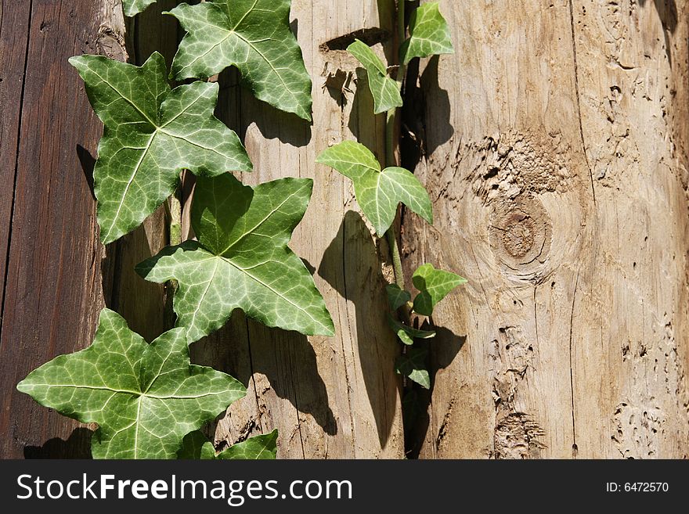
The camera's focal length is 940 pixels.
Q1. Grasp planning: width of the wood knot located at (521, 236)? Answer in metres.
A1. Approximately 0.018 m

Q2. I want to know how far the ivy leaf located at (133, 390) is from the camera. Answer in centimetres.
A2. Approximately 24.7 cm

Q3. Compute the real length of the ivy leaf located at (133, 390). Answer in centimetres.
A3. Approximately 5.7 cm

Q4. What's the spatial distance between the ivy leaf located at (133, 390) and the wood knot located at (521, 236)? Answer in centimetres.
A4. Approximately 11.7 cm

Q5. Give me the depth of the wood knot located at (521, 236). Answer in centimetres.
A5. Approximately 27.4 cm

